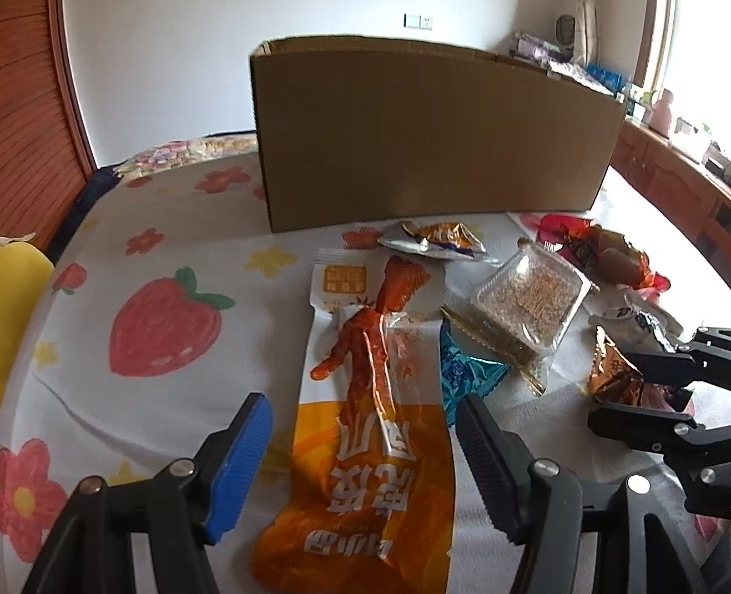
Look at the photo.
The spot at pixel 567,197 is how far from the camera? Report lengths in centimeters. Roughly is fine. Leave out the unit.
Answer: 26
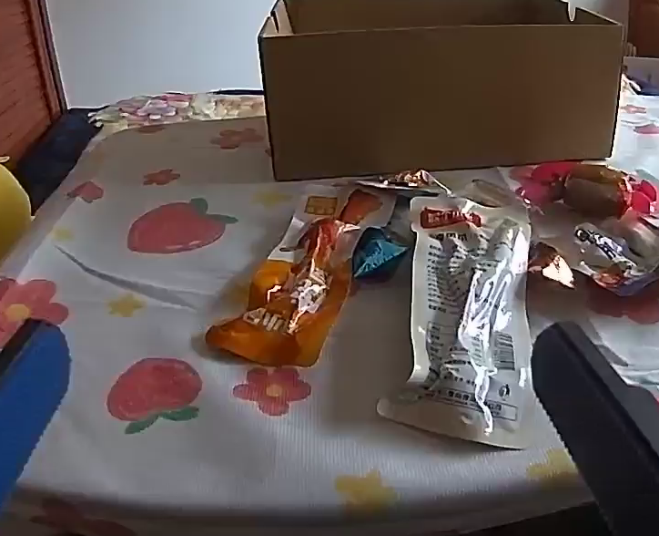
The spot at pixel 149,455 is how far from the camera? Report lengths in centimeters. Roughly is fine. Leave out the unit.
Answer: 23
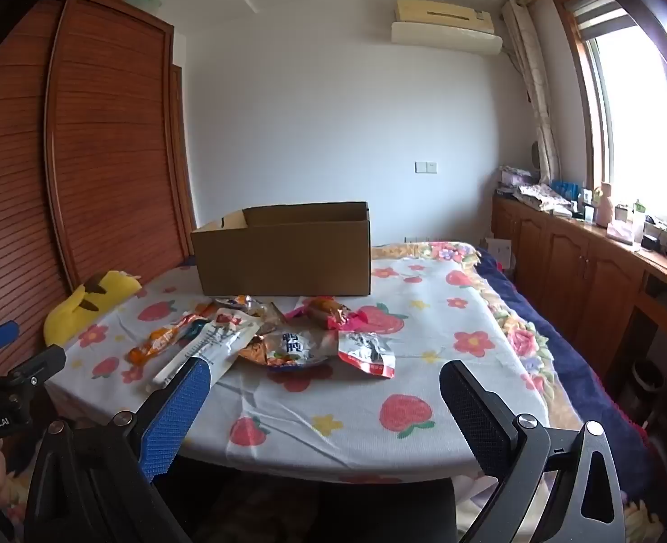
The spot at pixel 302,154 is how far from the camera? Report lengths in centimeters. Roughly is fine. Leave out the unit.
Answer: 199
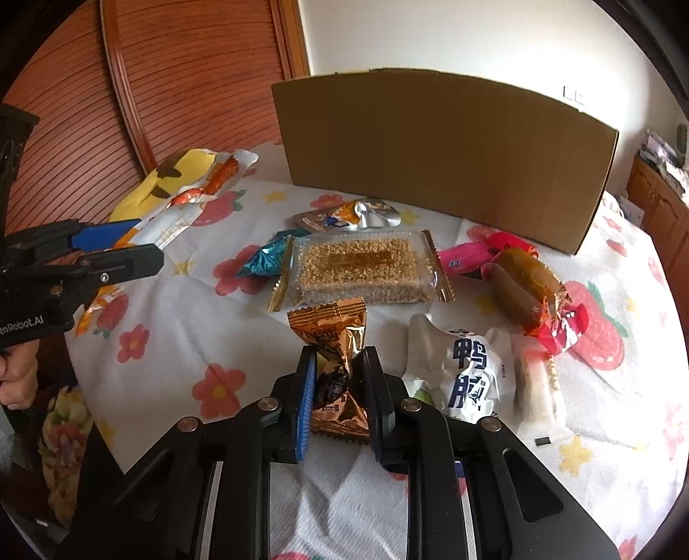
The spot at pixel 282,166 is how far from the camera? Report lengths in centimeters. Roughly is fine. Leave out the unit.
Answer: 34
